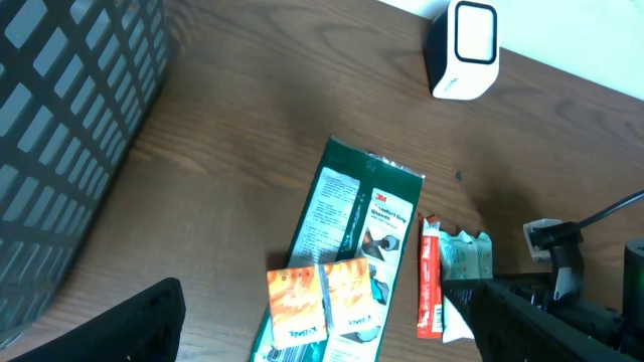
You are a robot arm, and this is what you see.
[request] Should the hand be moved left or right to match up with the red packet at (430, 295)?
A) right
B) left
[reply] A
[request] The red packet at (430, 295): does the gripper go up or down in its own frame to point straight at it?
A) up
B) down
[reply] B
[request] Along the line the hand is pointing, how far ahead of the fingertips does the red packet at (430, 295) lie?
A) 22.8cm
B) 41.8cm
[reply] A
